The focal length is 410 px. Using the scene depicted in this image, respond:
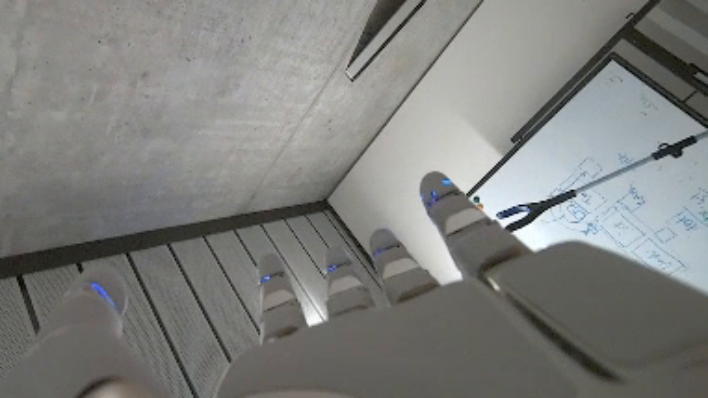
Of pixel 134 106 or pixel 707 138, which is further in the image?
pixel 707 138

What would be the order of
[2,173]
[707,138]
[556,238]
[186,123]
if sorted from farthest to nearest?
[556,238]
[707,138]
[186,123]
[2,173]

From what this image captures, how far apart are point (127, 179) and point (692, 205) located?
1945mm

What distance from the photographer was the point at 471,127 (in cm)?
231.0

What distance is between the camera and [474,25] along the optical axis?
2.270 metres

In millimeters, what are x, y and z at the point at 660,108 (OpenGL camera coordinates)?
(1017, 284, -1707)

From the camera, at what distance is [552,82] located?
2.132 metres

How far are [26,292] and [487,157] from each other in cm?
210.7

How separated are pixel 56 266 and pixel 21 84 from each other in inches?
27.68

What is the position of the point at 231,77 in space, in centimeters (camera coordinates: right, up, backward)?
(-42.9, 38.7, -136.8)

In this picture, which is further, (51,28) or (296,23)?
(296,23)

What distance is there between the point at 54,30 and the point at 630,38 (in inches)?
73.43

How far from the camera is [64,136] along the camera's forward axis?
1.044 m

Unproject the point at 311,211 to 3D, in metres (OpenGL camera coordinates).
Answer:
(-0.290, -0.070, -2.601)

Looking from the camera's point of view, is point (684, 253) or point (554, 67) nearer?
point (684, 253)

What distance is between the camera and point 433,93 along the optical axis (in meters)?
2.398

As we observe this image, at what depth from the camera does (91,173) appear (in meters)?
1.207

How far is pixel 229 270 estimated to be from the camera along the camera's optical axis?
1838 mm

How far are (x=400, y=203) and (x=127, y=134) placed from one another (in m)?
1.649

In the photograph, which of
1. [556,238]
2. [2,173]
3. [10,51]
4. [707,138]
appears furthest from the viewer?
[556,238]

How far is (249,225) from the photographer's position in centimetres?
213.4

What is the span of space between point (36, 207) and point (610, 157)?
204.4 cm

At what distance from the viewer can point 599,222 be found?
5.946ft
